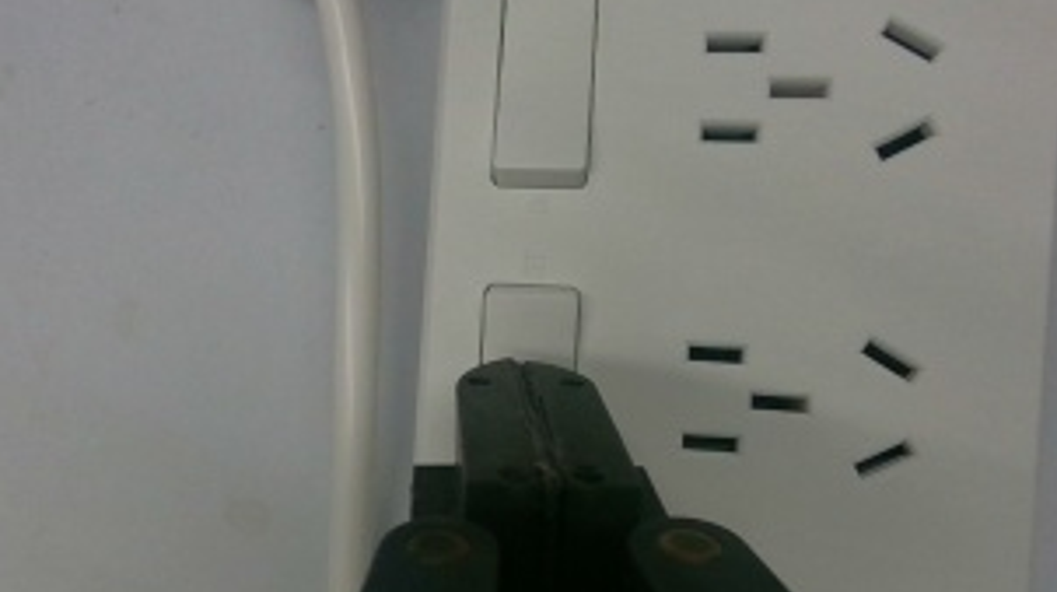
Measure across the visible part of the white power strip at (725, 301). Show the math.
Physical size ≈ 8.1 cm
Opposite edges: (427, 282), (1041, 322)
Apparent size = √((1041 - 427)² + (322 - 282)²) = 615 px
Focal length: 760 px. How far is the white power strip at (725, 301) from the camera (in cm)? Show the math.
Depth = focal length × physical size / apparent size = 760 × 8.1 / 615 = 10.0 cm
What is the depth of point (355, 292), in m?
0.118
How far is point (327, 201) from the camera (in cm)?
13.9
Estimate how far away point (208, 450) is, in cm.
14.2
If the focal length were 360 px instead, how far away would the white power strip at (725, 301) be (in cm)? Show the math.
Depth = focal length × physical size / apparent size = 360 × 8.1 / 615 = 4.7 cm
